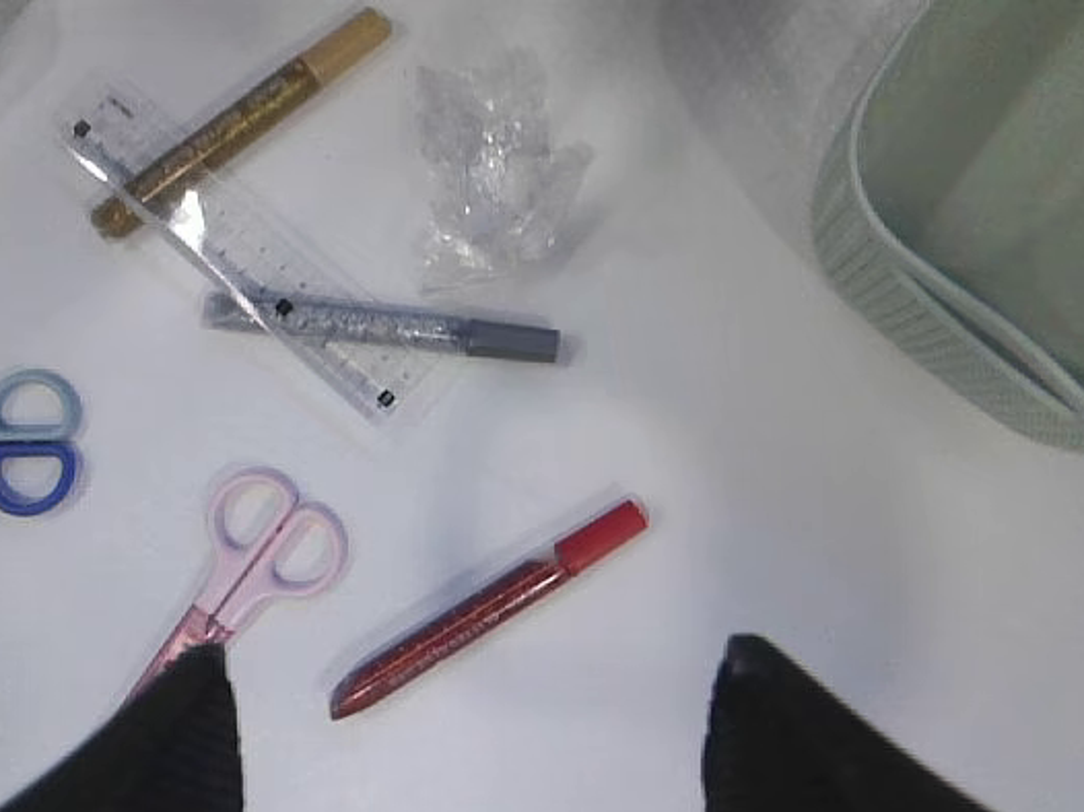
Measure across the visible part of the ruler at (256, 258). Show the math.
Actual span ≈ 17.2 cm
Edge pixels: (65, 122), (431, 383)
Span in the image = sqrt((431 - 65)^2 + (383 - 122)^2) = 450 px
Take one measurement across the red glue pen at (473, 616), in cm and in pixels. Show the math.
Actual span ≈ 12.9 cm
Edge pixels: (330, 707), (641, 511)
Span in the image = sqrt((641 - 330)^2 + (707 - 511)^2) = 368 px
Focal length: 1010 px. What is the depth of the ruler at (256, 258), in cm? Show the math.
Depth = focal length * actual span / span in the image = 1010 * 17.2 / 450 = 38.6 cm
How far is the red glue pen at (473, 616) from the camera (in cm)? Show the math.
Depth = focal length * actual span / span in the image = 1010 * 12.9 / 368 = 35.4 cm
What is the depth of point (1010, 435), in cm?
35.8
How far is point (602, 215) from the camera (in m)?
0.373
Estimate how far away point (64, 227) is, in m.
0.385
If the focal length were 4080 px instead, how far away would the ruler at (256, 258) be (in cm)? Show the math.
Depth = focal length * actual span / span in the image = 4080 * 17.2 / 450 = 155.9 cm
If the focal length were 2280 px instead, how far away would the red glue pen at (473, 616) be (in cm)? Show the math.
Depth = focal length * actual span / span in the image = 2280 * 12.9 / 368 = 79.9 cm
